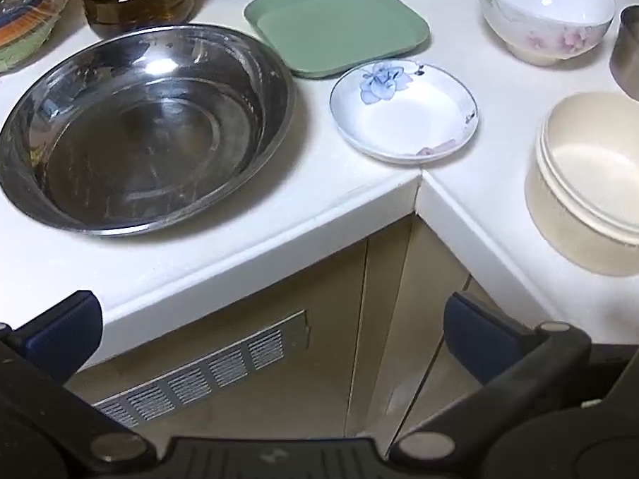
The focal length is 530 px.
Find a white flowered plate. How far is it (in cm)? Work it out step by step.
Location: (401, 110)
Edges: (331, 112), (478, 112)
Size in pixels = 478 - 331 = 147 px
Actual size ≈ 10.2 cm
Distance = focal length × actual size / size in pixels = 530 × 10.2 / 147 = 36.8 cm
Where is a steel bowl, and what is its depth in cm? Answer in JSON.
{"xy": [146, 126], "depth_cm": 37.7}
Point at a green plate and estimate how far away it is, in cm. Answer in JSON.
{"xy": [339, 25], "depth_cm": 45.4}
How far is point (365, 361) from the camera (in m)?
0.590
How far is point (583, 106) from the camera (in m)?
0.303
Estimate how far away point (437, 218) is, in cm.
32.9
